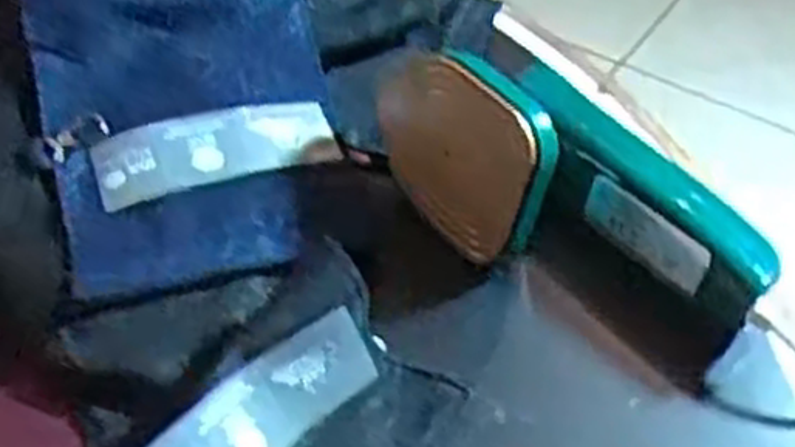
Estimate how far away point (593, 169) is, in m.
0.489
